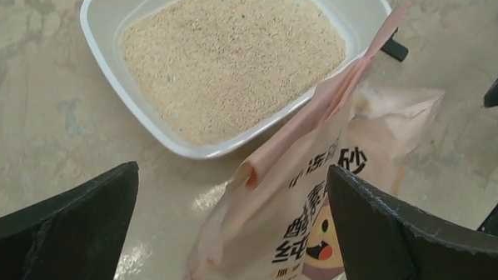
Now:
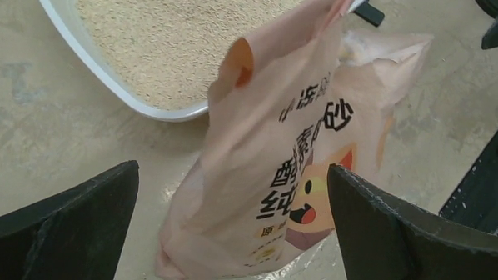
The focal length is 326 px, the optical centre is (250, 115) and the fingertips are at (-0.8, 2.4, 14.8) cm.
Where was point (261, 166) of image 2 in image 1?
[273, 225]
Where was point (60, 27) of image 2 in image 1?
[105, 69]
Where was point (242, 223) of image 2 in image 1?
[259, 266]
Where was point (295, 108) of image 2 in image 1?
[304, 174]
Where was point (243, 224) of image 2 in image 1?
[260, 267]
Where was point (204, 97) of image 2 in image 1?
[232, 131]
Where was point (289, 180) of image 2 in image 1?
[300, 232]
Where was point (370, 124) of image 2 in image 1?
[382, 172]
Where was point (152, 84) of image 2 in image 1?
[185, 119]
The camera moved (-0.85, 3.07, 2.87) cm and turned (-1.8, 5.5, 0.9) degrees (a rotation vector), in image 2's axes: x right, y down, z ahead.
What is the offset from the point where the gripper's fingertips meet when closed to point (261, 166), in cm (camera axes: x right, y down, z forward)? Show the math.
In image 1: (273, 225)
Lens distortion: small
Without the rotation = (273, 225) rotated by (1.8, -5.5, -0.9) degrees = (243, 213)
Parallax in y = 213 − 166 = 47 px
Pixels from centre = 213 − 115 = 98 px
Depth = (focal length × move down − pixels from centre × move ahead) / parallax = (326 × 3.07 − 98 × 2.87) / 47 = (1000.82 − 281.26) / 47 = 719.56 / 47 = 15.3 cm
Right of the camera = (x − centre x) × depth / focal length = (261 − 250) × 15.3 / 326 = 0.5 cm
Down from the camera = (y − centre y) × depth / focal length = (166 − 115) × 15.3 / 326 = 2.4 cm
Offset = (right, down, depth) − fingertips = (0.5, 2.4, 15.3) − (-0.8, 2.4, 14.8) = (1.3, 0.0, 0.5) cm
Between the fingers? yes
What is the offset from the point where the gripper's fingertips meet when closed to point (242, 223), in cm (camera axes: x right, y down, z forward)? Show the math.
In image 1: (259, 266)
Lens distortion: small
Without the rotation = (259, 266) rotated by (1.8, -5.5, -0.9) degrees = (230, 254)
Parallax in y = 254 − 223 = 31 px
Pixels from centre = 254 − 115 = 139 px
Depth = (focal length × move down − pixels from centre × move ahead) / parallax = (326 × 3.07 − 139 × 2.87) / 31 = (1000.82 − 398.93) / 31 = 601.89 / 31 = 19.4 cm
Right of the camera = (x − centre x) × depth / focal length = (242 − 250) × 19.4 / 326 = -0.5 cm
Down from the camera = (y − centre y) × depth / focal length = (223 − 115) × 19.4 / 326 = 6.4 cm
Offset = (right, down, depth) − fingertips = (-0.5, 6.4, 19.4) − (-0.8, 2.4, 14.8) = (0.3, 4.0, 4.6) cm
Between the fingers? no
